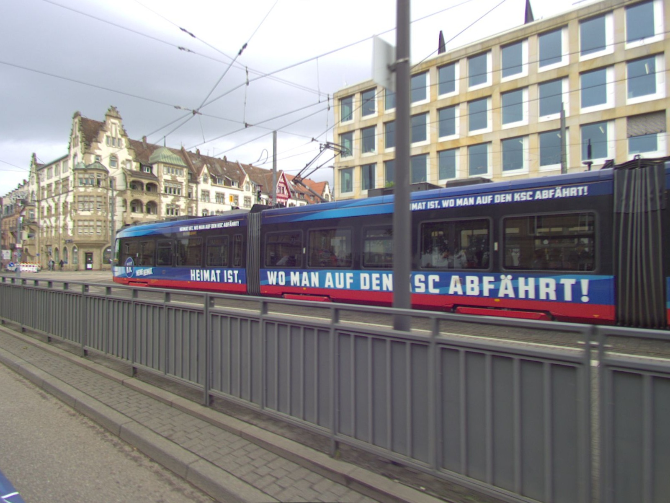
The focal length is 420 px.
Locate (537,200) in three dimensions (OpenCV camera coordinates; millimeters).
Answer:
(4320, -1053, 9274)

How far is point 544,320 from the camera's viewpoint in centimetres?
915

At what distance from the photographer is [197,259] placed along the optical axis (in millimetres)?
20837

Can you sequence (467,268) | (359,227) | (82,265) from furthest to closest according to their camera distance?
(82,265) → (359,227) → (467,268)

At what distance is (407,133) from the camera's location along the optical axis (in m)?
2.61

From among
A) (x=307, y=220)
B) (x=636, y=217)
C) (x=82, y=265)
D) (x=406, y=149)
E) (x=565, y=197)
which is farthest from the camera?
(x=82, y=265)

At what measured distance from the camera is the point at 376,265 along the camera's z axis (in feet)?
38.7

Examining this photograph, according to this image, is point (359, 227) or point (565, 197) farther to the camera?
point (359, 227)

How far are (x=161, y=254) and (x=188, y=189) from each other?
60.1 metres

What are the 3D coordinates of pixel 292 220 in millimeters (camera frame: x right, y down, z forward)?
(-1425, -993, 13853)

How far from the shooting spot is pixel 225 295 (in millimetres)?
16188

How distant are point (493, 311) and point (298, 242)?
8773 millimetres

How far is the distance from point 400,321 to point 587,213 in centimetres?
467

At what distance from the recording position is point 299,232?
13.6 m

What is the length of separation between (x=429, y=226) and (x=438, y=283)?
1410mm

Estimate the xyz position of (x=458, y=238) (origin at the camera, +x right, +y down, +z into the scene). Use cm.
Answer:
(367, -39, 1276)

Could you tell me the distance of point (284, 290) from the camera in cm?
1398

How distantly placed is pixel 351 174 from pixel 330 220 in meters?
31.8

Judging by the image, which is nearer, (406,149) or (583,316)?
(406,149)

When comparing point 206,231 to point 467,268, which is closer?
point 467,268

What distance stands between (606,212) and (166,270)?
16786mm

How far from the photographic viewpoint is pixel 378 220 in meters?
11.8

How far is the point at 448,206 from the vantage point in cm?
1054
